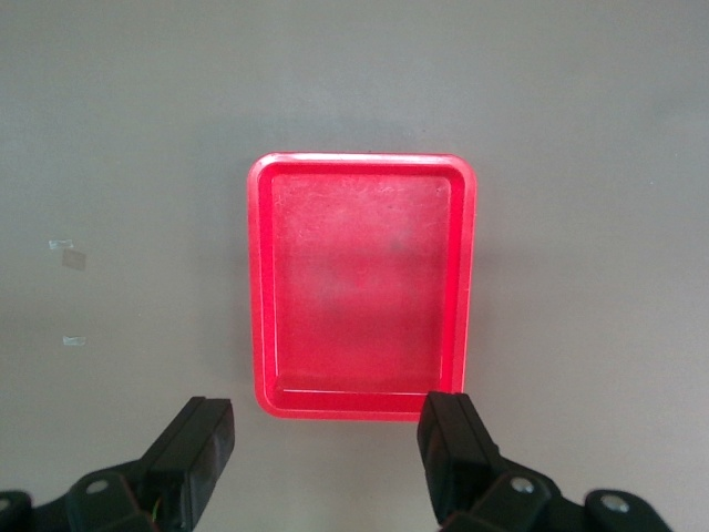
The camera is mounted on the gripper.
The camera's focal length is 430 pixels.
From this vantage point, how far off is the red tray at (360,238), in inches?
21.0 inches.
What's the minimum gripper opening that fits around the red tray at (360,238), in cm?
26.2 centimeters.
